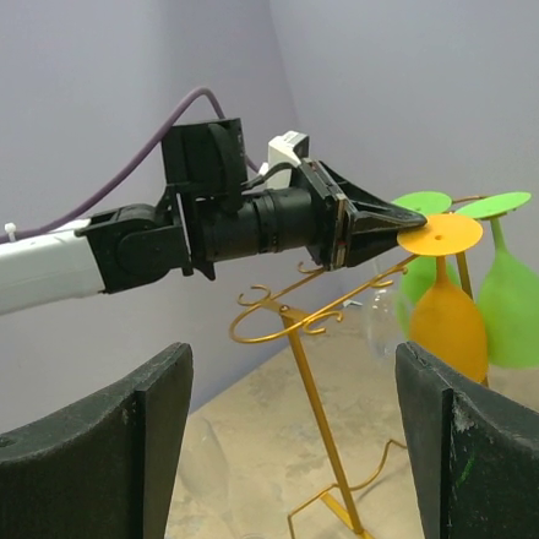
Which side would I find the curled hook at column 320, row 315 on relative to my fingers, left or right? Right.
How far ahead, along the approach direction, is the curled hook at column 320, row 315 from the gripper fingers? Around 15.8cm.
